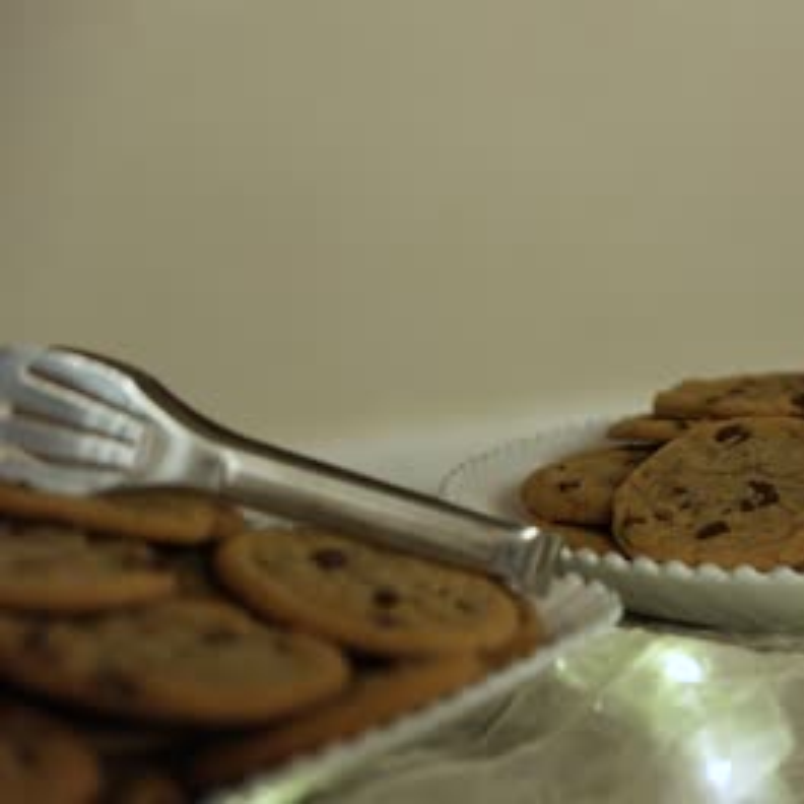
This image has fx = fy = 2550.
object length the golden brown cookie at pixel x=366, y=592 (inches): 3
